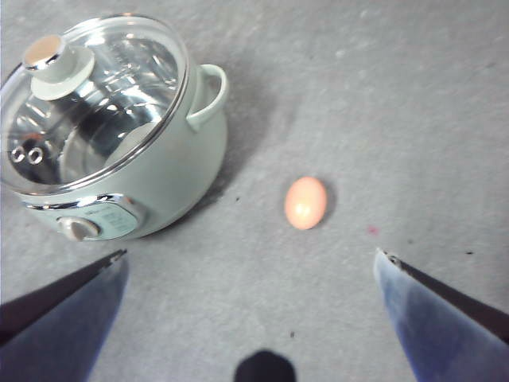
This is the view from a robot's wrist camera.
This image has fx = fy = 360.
<question>The lid should sit in the middle of the final image. Trimming is not allowed, only adding canvas: which side, left or right?
1) left
2) right</question>
<answer>1)</answer>
<question>If a tool sweeps the egg located at column 306, row 195 rightward in the camera image, does the egg located at column 306, row 195 get closer to the lid?
1) no
2) yes</question>
<answer>1)</answer>
<question>With y measured downward from the top of the image, whose center has the lower y number, the lid or the egg located at column 306, row 195?
1) the lid
2) the egg</question>
<answer>1)</answer>
<question>If the arm jogs its gripper a bit to the left in the camera image, does that move it away from or toward the egg located at column 306, row 195?
1) toward
2) away from</question>
<answer>2)</answer>
